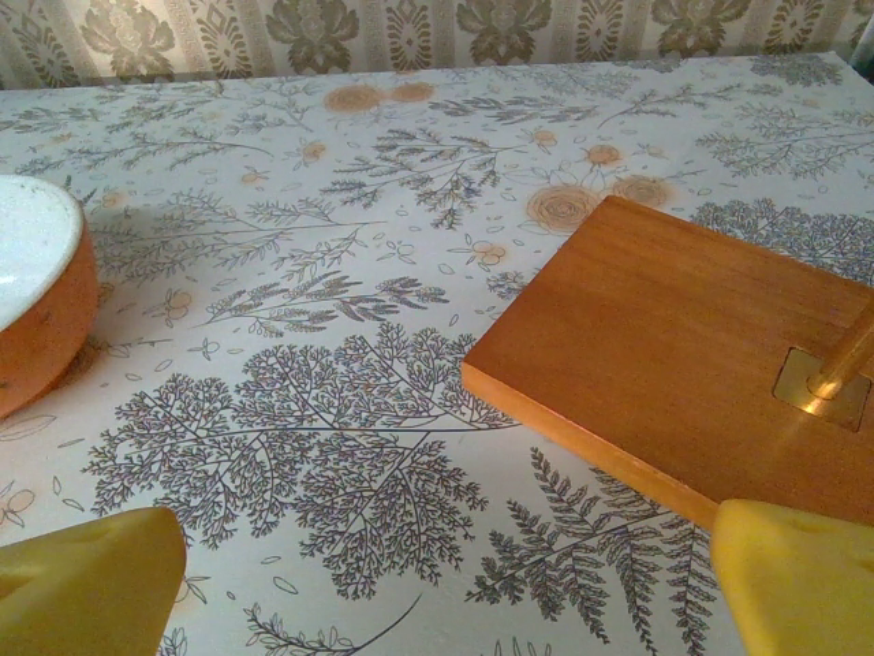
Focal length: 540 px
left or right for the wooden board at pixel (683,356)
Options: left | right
right
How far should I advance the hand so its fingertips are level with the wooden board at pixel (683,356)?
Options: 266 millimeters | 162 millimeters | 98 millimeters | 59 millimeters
98 millimeters
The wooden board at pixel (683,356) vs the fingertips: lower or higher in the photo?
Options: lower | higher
higher
